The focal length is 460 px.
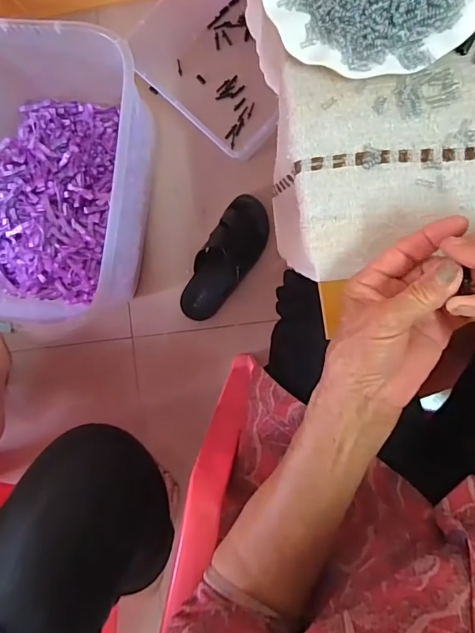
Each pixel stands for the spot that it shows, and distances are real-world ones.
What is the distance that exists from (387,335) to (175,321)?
64.1 centimetres

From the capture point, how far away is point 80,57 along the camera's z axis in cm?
82.7

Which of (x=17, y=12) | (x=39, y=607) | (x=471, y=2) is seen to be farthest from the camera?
(x=17, y=12)

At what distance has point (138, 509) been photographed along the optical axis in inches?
20.77

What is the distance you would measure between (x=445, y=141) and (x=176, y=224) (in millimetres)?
611

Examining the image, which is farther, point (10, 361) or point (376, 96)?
point (10, 361)

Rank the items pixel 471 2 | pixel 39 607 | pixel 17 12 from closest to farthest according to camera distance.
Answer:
1. pixel 471 2
2. pixel 39 607
3. pixel 17 12

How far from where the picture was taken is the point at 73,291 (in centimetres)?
86.2

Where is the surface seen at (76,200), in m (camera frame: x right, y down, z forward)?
(-0.293, -0.212, 0.801)

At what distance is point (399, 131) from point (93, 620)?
525mm

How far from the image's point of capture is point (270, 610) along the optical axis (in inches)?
14.44

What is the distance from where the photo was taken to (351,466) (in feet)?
1.140

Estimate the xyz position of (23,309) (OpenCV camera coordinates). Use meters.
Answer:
(-0.420, -0.017, 0.887)

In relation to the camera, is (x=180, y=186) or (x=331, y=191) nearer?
(x=331, y=191)

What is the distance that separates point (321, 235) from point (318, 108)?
10.8 centimetres

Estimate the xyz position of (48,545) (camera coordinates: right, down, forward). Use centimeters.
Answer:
(-17.5, 20.8, 44.7)

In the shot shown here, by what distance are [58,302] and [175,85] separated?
1.613 ft

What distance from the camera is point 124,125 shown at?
64.5 centimetres

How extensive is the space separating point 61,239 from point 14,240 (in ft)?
0.310

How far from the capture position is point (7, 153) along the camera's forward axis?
2.731ft

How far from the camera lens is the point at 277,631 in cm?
36.0

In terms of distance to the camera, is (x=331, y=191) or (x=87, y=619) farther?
(x=87, y=619)

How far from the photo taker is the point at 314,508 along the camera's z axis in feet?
1.179
